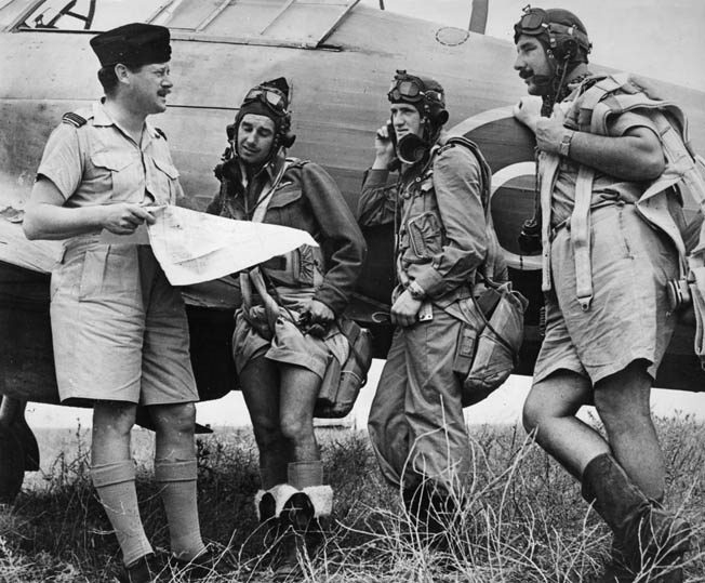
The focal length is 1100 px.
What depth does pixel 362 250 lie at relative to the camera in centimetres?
497

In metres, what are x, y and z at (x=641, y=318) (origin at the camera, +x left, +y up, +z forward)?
(-1.15, -0.11, 4.34)

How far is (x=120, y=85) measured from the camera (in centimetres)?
468

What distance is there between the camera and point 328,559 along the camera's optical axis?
470 centimetres

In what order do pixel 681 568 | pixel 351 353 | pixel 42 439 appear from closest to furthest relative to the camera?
pixel 681 568 < pixel 351 353 < pixel 42 439

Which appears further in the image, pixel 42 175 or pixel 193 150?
pixel 193 150

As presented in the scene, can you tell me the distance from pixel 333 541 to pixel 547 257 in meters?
1.54

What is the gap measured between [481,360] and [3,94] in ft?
9.75

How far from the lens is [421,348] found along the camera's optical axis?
4.74 m

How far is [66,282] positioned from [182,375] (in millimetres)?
621

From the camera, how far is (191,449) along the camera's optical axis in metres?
4.65

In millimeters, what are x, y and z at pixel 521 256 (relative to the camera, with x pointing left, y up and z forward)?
(-823, 168, 5332)

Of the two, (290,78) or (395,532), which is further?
(290,78)

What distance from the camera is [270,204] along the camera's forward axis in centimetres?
500

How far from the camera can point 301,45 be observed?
18.8ft

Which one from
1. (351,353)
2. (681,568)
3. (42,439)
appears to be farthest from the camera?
(42,439)

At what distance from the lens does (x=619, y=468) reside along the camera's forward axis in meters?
4.21

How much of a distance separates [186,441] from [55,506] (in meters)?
1.80

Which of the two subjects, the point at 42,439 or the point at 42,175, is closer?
the point at 42,175

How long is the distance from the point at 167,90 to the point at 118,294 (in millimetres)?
931

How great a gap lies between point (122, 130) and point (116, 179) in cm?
23

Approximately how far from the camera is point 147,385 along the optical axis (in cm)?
457

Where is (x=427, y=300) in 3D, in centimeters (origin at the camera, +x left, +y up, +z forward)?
(-33, -4, 477)
